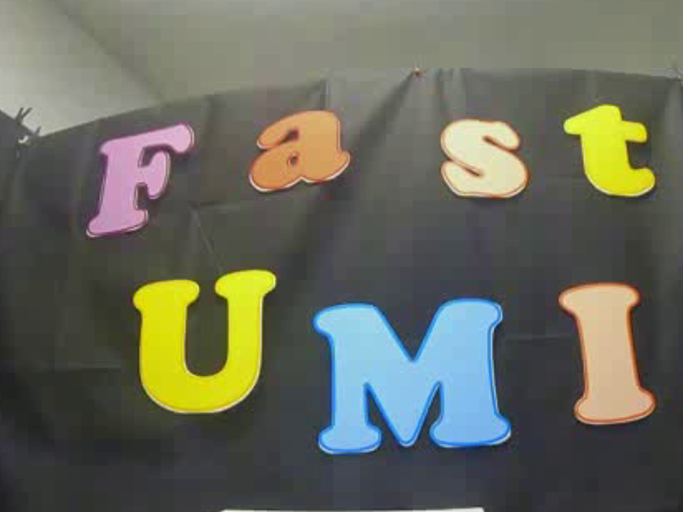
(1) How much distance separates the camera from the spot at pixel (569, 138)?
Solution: Its depth is about 1144 millimetres.
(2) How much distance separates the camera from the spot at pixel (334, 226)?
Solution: Its depth is about 1099 millimetres.
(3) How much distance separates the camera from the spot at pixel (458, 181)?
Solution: Its depth is about 1117 millimetres.
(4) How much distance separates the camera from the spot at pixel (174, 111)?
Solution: Its depth is about 1331 millimetres.
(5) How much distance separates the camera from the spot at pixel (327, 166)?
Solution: Its depth is about 1176 millimetres.
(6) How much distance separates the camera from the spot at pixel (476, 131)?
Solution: Its depth is about 1177 millimetres.
